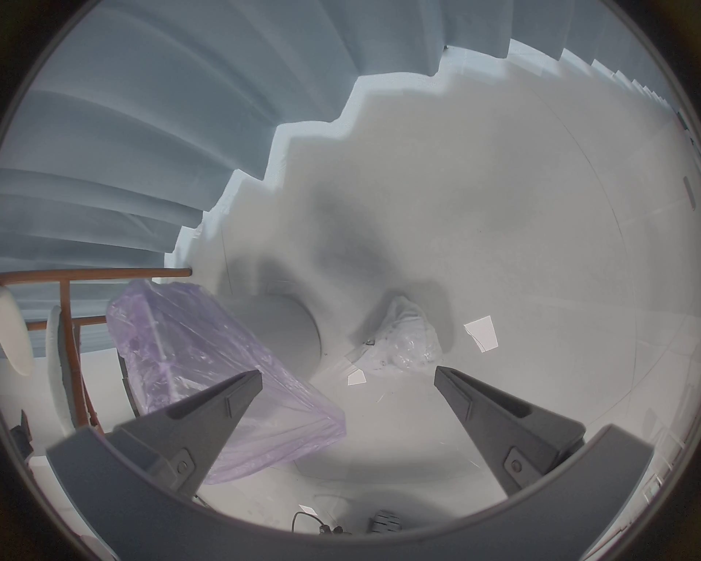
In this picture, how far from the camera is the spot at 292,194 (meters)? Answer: 0.352 m
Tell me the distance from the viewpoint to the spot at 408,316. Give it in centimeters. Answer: 21.3 cm
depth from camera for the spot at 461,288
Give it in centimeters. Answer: 24.4 cm
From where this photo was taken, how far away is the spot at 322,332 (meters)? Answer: 0.321 m
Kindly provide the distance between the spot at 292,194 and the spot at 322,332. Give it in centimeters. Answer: 27.3 cm
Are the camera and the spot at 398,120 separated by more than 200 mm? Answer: yes
